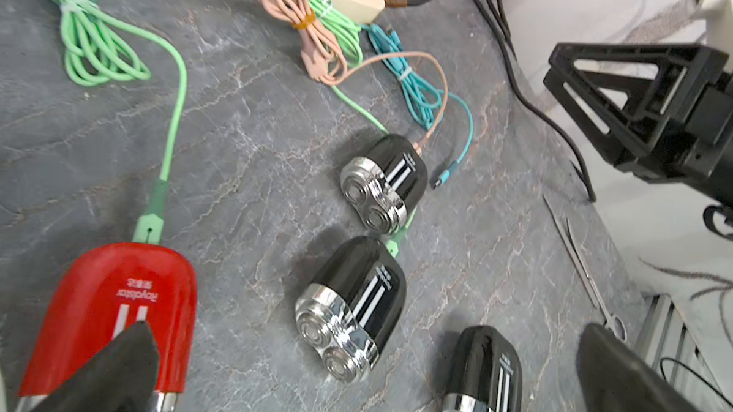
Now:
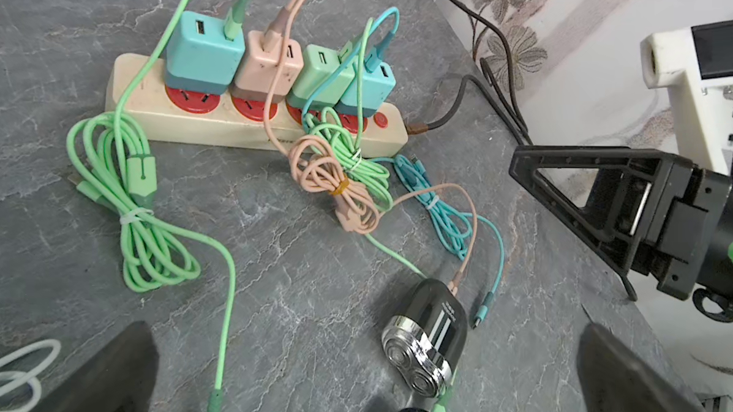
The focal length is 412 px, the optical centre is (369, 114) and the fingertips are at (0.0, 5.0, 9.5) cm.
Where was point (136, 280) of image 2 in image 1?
[79, 71]
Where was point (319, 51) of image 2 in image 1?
out of view
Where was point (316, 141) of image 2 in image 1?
out of view
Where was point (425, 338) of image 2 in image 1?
[384, 179]
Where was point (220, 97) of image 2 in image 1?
out of view
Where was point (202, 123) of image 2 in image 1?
out of view
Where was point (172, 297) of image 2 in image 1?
[119, 98]
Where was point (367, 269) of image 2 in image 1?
[331, 120]
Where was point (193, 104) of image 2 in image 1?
out of view
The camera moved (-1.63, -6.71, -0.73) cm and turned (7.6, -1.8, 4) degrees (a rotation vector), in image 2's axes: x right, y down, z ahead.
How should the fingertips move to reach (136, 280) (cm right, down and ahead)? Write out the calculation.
Match in image 1: (79, 71)
Lens distortion: small, but non-square pixels can throw off triangulation
Depth ≈ 22.3 cm
Right of the camera ≈ -12.6 cm
Down from the camera ≈ 8.4 cm
From the fingertips = (right, down, depth) - fingertips = (-12.6, 8.4, 22.3) - (0.0, 5.0, 9.5) = (-12.6, 3.4, 12.8) cm
Between the fingers? no
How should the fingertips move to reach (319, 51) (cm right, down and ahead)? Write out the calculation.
Match in image 1: out of view, so can't triangulate
Depth ≈ 31.6 cm
Right of the camera ≈ -3.8 cm
Down from the camera ≈ -4.5 cm
From the fingertips = (right, down, depth) - fingertips = (-3.8, -4.5, 31.6) - (0.0, 5.0, 9.5) = (-3.8, -9.5, 22.1) cm
Between the fingers? no
